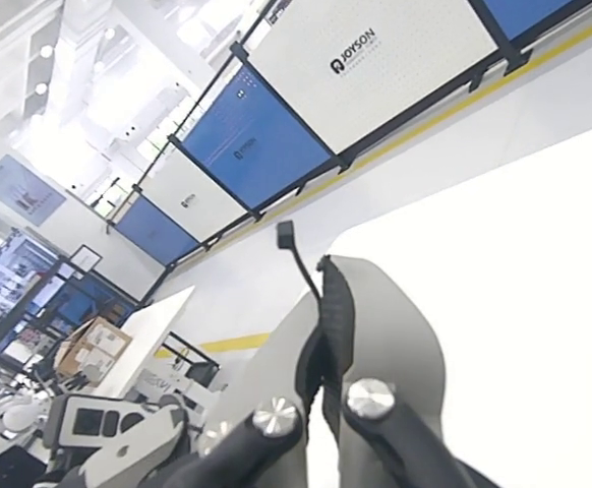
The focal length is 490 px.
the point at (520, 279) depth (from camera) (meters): 0.39
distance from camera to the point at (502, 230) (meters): 0.45
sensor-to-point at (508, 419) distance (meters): 0.30
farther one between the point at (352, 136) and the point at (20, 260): point at (20, 260)
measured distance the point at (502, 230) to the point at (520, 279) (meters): 0.08
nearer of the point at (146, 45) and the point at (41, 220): point at (41, 220)
